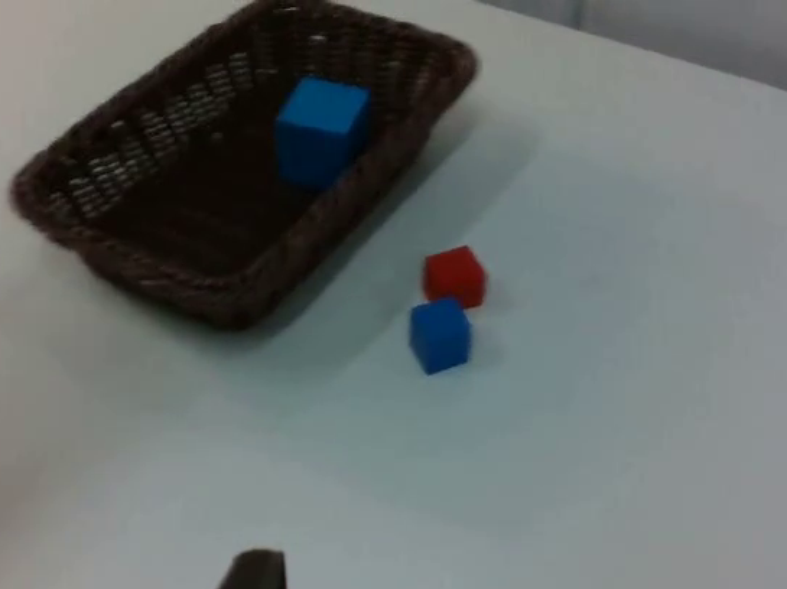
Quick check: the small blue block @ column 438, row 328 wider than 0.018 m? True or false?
True
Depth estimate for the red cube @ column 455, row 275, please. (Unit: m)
0.534 m
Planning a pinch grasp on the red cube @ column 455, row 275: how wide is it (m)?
0.037 m
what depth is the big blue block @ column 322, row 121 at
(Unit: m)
0.583 m
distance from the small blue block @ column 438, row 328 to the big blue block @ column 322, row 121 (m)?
0.175 m
